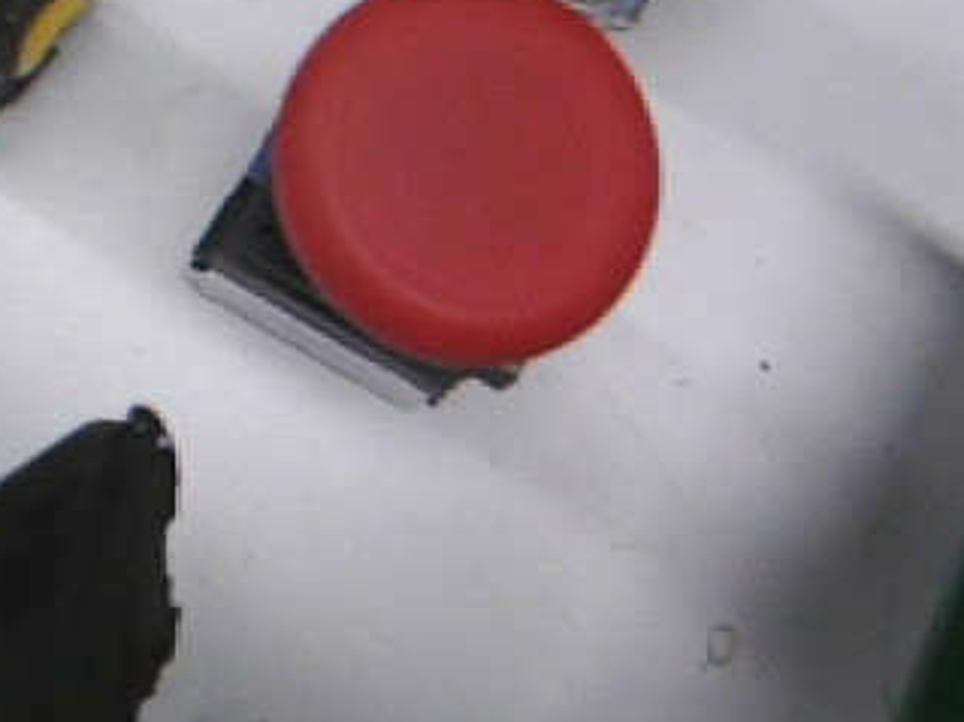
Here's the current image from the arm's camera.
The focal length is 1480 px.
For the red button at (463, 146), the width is 38 mm.
